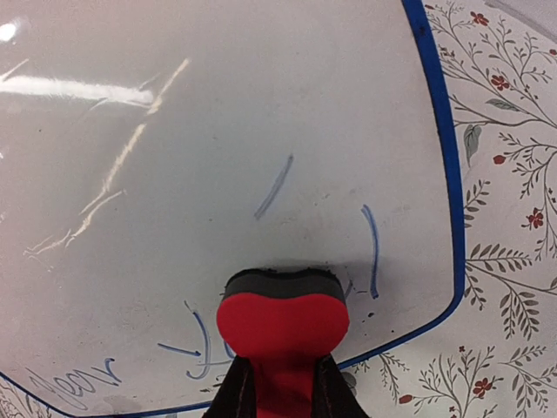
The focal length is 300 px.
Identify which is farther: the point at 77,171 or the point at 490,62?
the point at 490,62

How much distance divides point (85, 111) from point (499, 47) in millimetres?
284

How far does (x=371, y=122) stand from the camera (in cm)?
7.1

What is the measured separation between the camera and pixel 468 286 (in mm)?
148

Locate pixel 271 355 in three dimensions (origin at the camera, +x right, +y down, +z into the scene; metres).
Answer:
(-0.002, 0.044, 0.082)

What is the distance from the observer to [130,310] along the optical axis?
9.8 cm

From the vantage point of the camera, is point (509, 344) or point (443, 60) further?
point (443, 60)

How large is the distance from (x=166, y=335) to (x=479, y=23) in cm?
31.8

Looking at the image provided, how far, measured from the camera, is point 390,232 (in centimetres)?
8.8

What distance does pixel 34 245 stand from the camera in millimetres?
80

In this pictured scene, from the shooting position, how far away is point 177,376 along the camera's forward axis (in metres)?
0.125

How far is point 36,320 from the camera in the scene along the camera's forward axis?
0.327 ft

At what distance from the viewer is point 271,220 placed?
83 mm

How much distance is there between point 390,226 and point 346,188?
2.1 centimetres

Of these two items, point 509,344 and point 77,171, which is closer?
point 77,171

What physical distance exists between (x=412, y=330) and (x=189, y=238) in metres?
0.106

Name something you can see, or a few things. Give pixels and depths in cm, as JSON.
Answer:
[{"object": "whiteboard", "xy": [218, 157], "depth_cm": 7.2}, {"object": "red eraser", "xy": [283, 320], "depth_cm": 7.9}]

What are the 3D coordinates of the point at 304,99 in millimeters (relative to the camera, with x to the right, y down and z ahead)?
(6, -25, 67)
